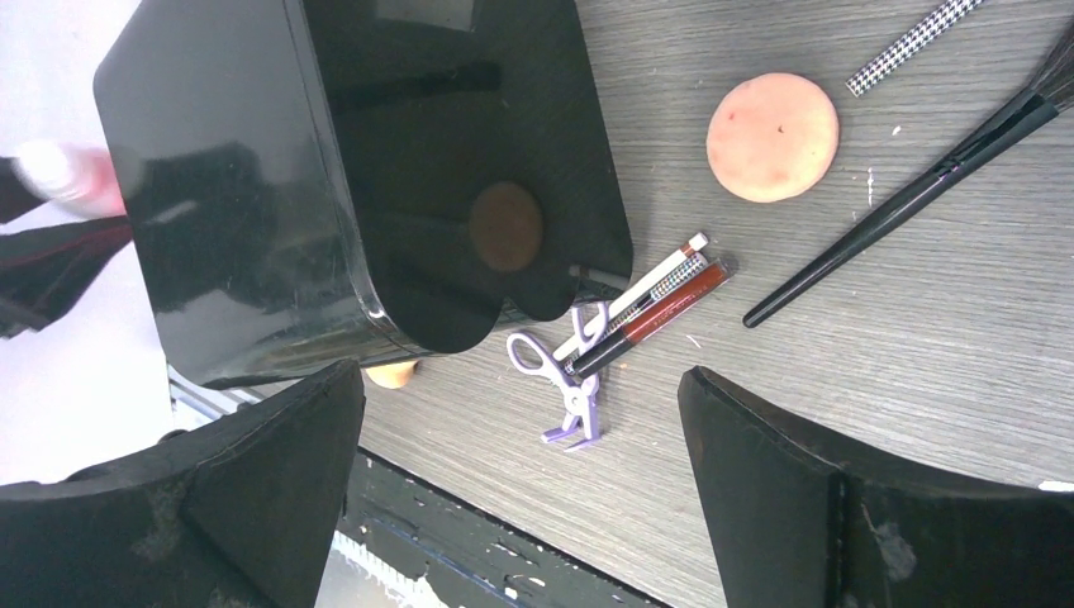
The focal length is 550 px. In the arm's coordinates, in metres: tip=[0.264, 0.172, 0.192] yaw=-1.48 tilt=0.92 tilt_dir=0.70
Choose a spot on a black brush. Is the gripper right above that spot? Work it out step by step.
Black brush: at (1041, 100)
Going straight down, the gripper lands at: (726, 301)
Offset right in the picture: about 0.114 m
Offset up in the picture: about 0.087 m
Picture right, in the arm's axes = (cos(yaw), sin(yaw)) = (cos(-1.48), sin(-1.48)) = (0.091, -0.996)
Picture up, in the arm's axes = (-sin(yaw), cos(yaw)) = (0.996, 0.091)
Move = offset right * picture right + offset up * picture up = 0.114 * (0.091, -0.996) + 0.087 * (0.996, 0.091) = (0.097, -0.106) m
New position = tip + move = (0.264, 0.172) + (0.097, -0.106) = (0.361, 0.066) m
Length of the move = sqrt(0.097^2 + (-0.106)^2) = 0.144 m
Lined up (within 0.02 m)? 0.144 >= 0.02, so no
